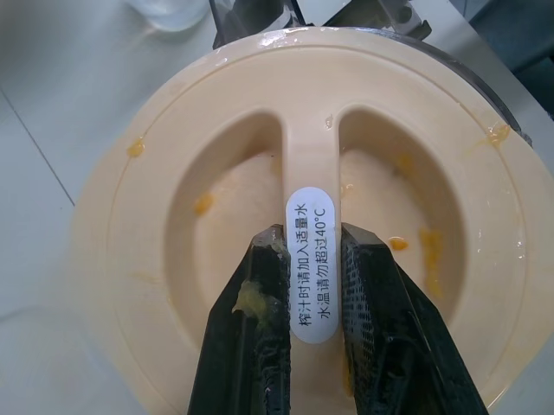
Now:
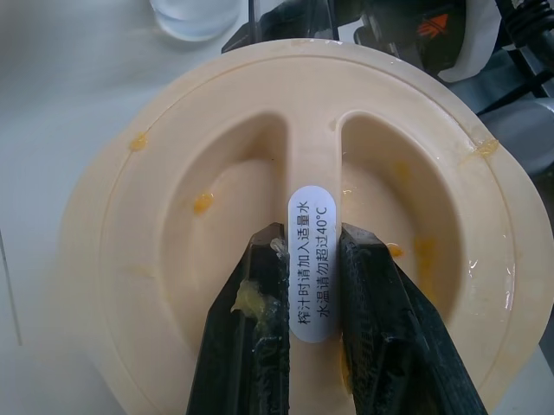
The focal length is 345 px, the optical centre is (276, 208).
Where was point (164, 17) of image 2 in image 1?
[148, 12]
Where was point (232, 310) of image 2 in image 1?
on the gripper
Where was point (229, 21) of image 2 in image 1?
out of view
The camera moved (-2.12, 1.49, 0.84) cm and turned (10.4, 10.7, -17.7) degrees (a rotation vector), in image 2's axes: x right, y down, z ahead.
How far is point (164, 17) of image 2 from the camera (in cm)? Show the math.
In image 1: (148, 12)
Lens distortion: small
With the camera's turn undone = (148, 12) rotated by (-10.4, -10.7, 17.7) degrees = (143, 39)
Parallax in y = 39 - 17 = 22 px
Pixels from centre = 39 - 208 = -169 px
Depth = (focal length * move down - pixels from centre * move ahead) / parallax = (345 * 1.49 - (-169) * 0.84) / 22 = (514.05 - (-141.96)) / 22 = 656.01 / 22 = 29.8 cm
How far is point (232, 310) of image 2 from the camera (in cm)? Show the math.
In image 1: it moves with the camera, so can't triangulate
Estimated depth ~ 6.3 cm
